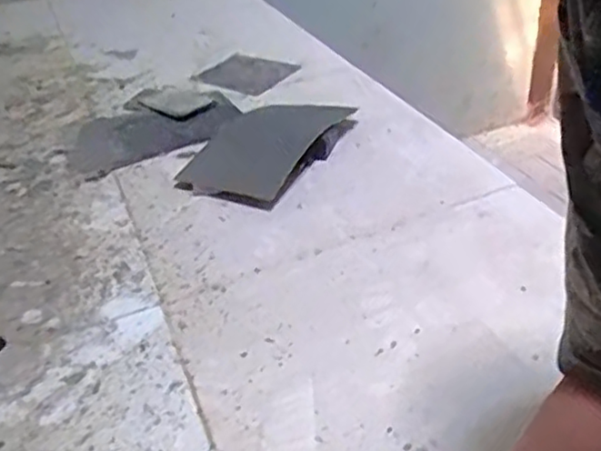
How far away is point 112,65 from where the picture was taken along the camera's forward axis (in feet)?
3.69

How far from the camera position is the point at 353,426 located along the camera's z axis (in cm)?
48.8

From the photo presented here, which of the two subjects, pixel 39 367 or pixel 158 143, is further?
pixel 158 143

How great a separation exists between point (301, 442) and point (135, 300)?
232 millimetres

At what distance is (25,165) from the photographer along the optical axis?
2.788 ft

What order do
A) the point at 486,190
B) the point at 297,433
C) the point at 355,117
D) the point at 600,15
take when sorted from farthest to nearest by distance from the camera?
1. the point at 355,117
2. the point at 486,190
3. the point at 297,433
4. the point at 600,15

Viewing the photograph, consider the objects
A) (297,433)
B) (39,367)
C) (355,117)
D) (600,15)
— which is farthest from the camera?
(355,117)

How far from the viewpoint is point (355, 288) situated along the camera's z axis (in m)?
0.61

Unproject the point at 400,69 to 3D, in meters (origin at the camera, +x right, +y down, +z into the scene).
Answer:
(0.286, -0.445, 1.871)

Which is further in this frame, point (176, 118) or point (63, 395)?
point (176, 118)

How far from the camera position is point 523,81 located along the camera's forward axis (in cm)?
227.4

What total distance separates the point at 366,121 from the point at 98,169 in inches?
13.93

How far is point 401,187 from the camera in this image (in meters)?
0.74

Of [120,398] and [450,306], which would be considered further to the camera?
[450,306]

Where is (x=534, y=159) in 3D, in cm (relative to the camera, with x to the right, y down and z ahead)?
(81.8, -23.1, 229.4)

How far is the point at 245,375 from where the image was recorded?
0.54m

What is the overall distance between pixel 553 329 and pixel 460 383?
0.10 m

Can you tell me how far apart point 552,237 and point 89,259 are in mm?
468

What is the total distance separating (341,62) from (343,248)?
1.514 feet

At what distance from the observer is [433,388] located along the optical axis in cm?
51.4

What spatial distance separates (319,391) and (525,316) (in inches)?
7.58

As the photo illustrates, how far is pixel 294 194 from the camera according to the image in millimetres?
743

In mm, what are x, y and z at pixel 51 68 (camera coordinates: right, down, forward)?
(-434, -273, 1143)
